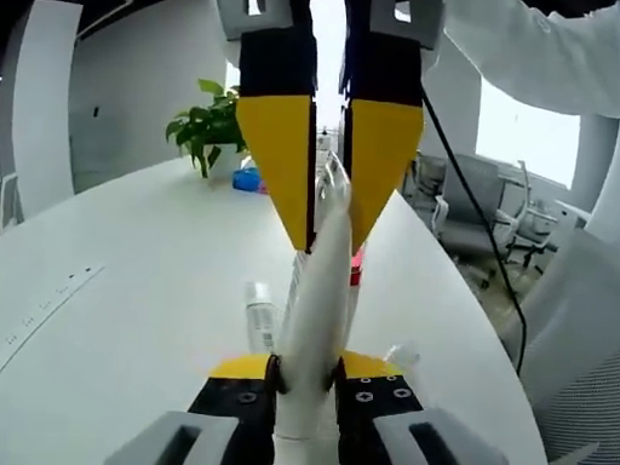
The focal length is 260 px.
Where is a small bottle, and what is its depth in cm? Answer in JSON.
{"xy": [260, 313], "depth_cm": 24.0}
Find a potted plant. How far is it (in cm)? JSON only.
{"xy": [207, 133], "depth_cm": 73.3}
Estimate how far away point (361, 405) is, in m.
0.06
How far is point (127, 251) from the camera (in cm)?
36.9
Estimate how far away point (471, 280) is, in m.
1.73
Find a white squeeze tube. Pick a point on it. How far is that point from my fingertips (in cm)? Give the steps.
Where the fingertips would meet: pixel (300, 335), depth ≈ 12.4 cm
White squeeze tube: pixel (313, 343), depth ≈ 8.3 cm
Forward = object depth - fingertip depth = 8.3 - 12.4 = -4.1 cm
Right of the fingertips ≈ 0.5 cm
Down from the fingertips ≈ -1.4 cm
Total distance = sqrt(forward^2 + right^2 + down^2) = sqrt((-4.1)^2 + 0.5^2 + (-1.4)^2) = 4.4 cm
